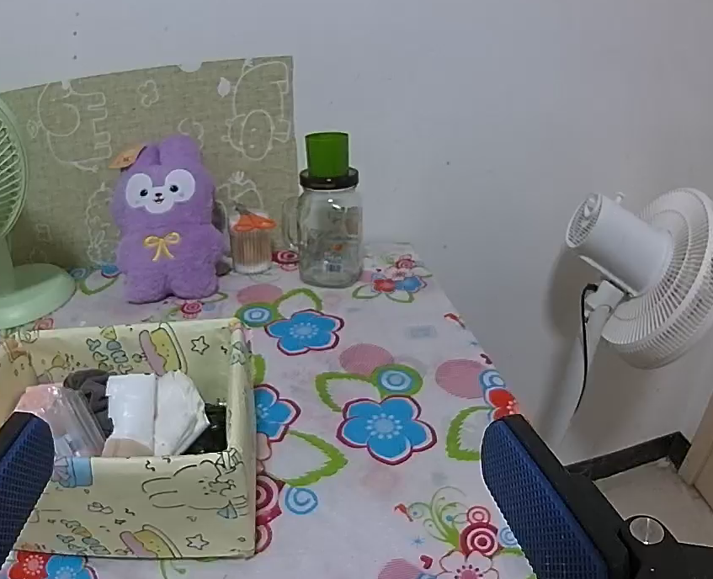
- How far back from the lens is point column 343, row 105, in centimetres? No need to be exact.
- 70 centimetres
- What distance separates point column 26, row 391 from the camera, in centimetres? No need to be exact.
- 34 centimetres
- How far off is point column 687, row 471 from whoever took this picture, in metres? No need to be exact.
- 1.17 metres
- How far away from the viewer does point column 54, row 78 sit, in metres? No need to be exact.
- 0.59 metres
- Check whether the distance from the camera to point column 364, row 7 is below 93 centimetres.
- yes
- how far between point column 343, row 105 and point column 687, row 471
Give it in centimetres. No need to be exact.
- 132 centimetres
